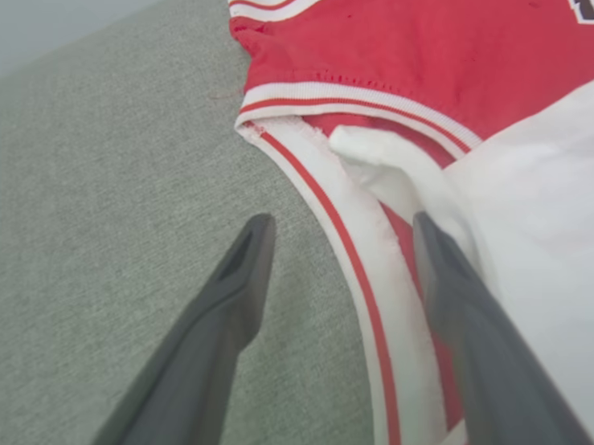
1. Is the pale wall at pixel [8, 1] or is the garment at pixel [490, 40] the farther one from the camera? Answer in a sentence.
I think the pale wall.
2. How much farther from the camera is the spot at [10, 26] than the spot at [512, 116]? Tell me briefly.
27.1 cm, approximately.
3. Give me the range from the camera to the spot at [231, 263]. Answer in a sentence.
The depth is 9.0 cm.
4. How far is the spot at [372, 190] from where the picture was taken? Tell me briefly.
Looks like 14.6 cm.
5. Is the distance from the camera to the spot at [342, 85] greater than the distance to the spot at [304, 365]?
yes
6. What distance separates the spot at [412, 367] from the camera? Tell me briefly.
11.9 cm, roughly.
